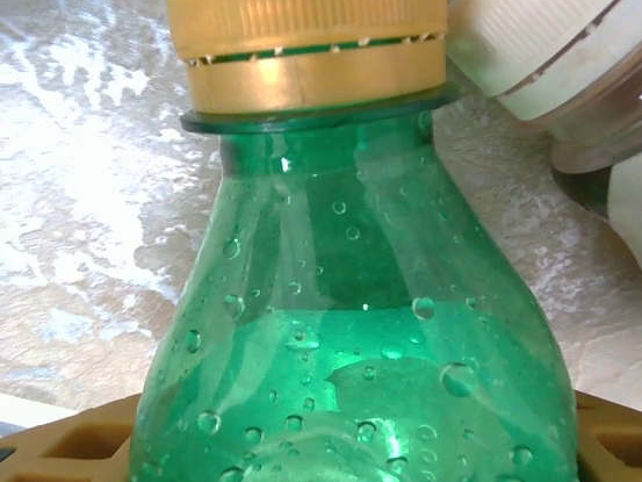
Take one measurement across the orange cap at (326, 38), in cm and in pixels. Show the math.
Actual size ≈ 3.6 cm
Opposite edges: (172, 38), (444, 38)
Size in pixels = 444 - 172 = 272 px
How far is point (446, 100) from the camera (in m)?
0.06
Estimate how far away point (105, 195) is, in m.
0.09
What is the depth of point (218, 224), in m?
0.07
